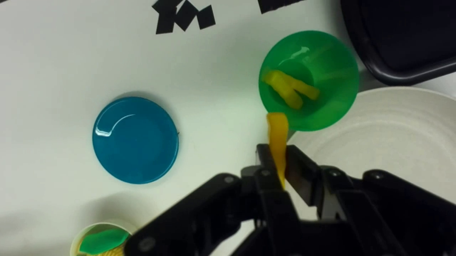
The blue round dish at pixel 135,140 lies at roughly 29 centimetres from the camera.
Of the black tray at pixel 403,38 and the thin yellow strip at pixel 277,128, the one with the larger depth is the black tray.
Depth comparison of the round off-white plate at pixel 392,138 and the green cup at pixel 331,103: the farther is the round off-white plate.
